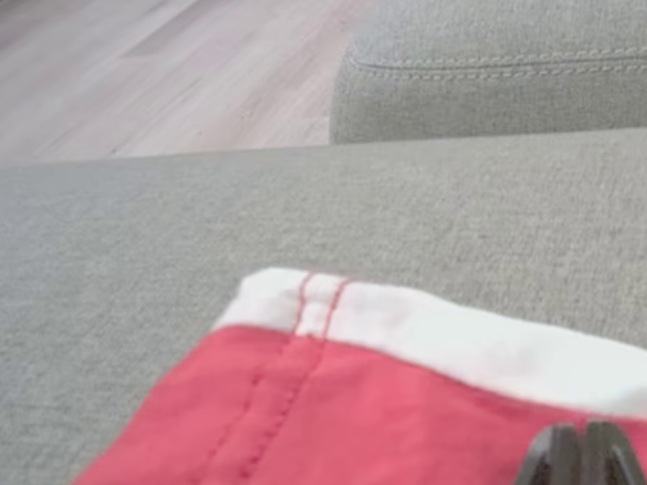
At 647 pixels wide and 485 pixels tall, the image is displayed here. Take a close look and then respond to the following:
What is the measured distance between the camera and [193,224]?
0.25m

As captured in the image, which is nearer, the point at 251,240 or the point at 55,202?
the point at 251,240

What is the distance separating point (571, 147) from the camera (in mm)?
233

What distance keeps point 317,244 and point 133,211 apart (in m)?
0.08

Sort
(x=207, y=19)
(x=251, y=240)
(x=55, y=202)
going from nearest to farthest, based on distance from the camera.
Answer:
1. (x=251, y=240)
2. (x=55, y=202)
3. (x=207, y=19)

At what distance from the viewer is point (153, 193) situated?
0.943 feet

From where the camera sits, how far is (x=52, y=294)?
23.8 centimetres

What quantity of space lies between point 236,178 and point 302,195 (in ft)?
0.11

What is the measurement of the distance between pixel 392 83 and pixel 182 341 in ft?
0.94

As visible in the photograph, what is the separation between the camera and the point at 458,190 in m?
0.22

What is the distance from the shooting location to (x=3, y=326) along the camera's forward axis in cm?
23.0

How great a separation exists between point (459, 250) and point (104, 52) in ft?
5.82

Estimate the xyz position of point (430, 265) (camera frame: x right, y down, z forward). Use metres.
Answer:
(0.025, 0.005, 0.190)

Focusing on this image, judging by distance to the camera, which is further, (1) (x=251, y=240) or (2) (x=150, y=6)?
(2) (x=150, y=6)

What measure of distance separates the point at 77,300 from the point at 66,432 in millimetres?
58

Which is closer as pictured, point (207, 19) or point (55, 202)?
point (55, 202)

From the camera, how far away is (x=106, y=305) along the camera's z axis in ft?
0.73

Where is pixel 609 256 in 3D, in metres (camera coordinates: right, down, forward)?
(0.065, 0.002, 0.171)

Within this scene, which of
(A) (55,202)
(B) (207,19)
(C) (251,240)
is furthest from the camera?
(B) (207,19)

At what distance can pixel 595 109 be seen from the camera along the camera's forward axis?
381mm

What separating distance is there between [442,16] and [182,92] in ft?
3.77

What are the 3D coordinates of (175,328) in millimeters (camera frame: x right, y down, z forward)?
(-34, 21, 199)

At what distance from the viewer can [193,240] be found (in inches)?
9.58
